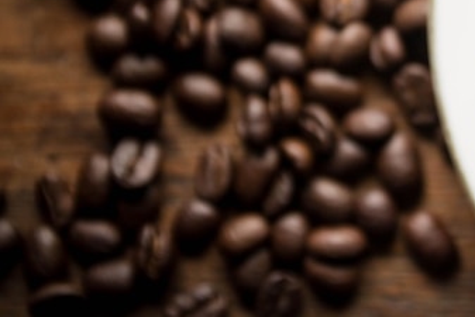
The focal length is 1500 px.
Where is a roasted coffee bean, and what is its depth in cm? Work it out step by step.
Position in the image: (401, 168)
Opposite edges: (395, 133), (406, 204)
Apparent size = √((406 - 395)² + (204 - 133)²) = 72 px
Actual size ≈ 1.1 cm
Depth = focal length × actual size / apparent size = 1500 × 1.1 / 72 = 22.9 cm
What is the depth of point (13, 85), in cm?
24.7
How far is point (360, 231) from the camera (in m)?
0.240
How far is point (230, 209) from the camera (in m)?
0.245
